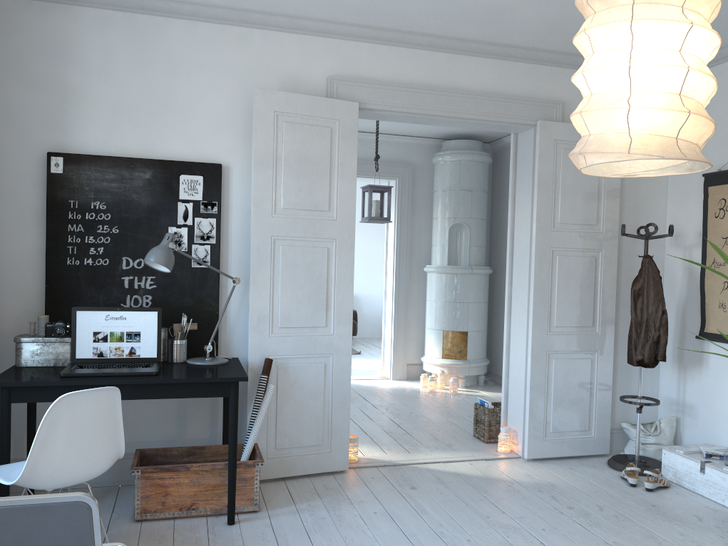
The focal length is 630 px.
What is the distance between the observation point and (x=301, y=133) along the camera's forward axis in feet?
12.6

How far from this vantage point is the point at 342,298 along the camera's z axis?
3968mm

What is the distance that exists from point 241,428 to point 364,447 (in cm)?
107

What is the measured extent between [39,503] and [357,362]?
7214 mm

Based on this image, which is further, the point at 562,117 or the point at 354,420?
the point at 354,420

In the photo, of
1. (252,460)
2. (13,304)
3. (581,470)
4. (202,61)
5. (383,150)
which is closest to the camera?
(252,460)

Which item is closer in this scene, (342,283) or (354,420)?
(342,283)

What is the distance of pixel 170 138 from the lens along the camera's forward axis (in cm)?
375

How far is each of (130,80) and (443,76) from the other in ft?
6.42

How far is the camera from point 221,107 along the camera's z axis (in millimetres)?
3827

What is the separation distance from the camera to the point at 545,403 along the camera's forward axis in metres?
4.38

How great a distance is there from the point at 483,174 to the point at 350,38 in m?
3.35

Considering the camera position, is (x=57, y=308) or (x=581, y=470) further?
(x=581, y=470)

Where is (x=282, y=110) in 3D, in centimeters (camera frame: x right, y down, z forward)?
(-49, -97, 378)

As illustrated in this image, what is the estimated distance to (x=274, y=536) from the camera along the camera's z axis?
305 centimetres

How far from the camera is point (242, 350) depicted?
12.8 feet

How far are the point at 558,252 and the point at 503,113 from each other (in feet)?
3.36

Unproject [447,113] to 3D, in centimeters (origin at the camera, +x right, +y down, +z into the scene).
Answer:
(55, -105, 419)

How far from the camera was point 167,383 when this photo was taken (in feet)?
9.94

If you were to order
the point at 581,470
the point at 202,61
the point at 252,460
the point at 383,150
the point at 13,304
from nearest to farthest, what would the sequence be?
the point at 252,460 < the point at 13,304 < the point at 202,61 < the point at 581,470 < the point at 383,150

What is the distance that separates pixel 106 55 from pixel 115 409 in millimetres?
2144

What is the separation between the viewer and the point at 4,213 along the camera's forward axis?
352 centimetres

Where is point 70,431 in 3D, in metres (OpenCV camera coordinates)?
(-1.14, 0.61, 2.43)
